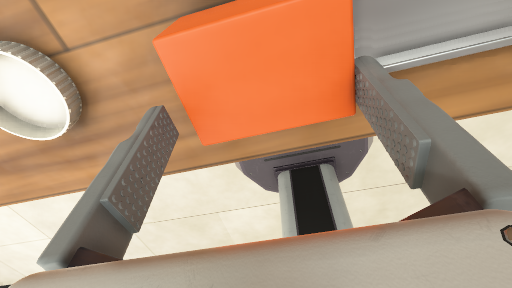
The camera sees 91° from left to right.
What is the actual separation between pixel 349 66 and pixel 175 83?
0.086m

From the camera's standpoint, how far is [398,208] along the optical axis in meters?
1.452

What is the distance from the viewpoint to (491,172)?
0.198 ft

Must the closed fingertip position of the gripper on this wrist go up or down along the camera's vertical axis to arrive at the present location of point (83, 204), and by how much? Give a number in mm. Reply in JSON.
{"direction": "down", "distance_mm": 46}

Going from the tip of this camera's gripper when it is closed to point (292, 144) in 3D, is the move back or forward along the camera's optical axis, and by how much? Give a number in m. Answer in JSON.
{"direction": "forward", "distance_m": 0.091}

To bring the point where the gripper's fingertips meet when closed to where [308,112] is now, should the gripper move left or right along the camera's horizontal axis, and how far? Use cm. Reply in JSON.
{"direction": "right", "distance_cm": 2.8}

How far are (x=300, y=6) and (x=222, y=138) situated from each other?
0.079 metres

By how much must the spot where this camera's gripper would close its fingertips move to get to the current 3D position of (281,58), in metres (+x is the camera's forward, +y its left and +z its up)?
(-0.025, -0.012, 0.016)

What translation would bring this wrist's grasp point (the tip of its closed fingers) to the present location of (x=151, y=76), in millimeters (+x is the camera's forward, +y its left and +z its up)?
(53, 82, 28)

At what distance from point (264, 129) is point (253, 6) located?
0.062m

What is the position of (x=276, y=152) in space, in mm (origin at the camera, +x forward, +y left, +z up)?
(241, -20, -8)

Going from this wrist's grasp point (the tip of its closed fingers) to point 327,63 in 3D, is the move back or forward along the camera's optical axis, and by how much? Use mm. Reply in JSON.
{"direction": "back", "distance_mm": 24}

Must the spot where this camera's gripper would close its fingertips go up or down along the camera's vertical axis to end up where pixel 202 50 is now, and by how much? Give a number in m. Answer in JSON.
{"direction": "up", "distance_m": 0.019}

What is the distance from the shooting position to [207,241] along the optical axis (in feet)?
5.552

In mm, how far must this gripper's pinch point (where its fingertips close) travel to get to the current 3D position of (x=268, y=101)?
13

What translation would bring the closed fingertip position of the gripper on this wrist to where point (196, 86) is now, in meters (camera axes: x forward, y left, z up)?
(-0.016, 0.030, 0.004)

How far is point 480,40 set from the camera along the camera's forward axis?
0.488ft

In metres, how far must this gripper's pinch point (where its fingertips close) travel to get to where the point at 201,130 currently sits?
0.036

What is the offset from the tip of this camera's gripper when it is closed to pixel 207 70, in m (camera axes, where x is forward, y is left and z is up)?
(-0.021, 0.024, 0.011)

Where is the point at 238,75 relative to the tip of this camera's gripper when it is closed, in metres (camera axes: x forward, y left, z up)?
(-0.020, 0.009, 0.009)
